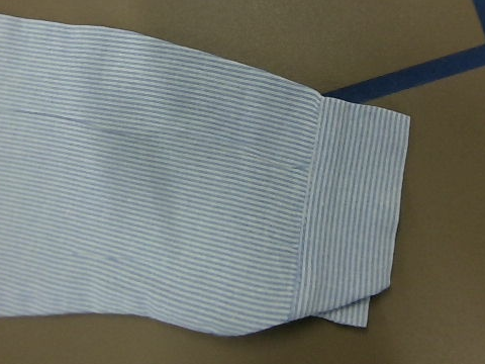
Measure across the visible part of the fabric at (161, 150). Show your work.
Real size ≈ 13.8 cm
Edges: (152, 318), (168, 42)
Apparent size = √((168 - 152)² + (318 - 42)²) = 276 px
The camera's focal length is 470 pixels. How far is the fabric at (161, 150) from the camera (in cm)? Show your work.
Distance from the camera = focal length × real size / apparent size = 470 × 13.8 / 276 = 23.5 cm
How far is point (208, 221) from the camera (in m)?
0.23
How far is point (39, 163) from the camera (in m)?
0.25
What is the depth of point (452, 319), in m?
0.22
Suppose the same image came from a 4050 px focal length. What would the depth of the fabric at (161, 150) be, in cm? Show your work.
Distance from the camera = focal length × real size / apparent size = 4050 × 13.8 / 276 = 202.5 cm
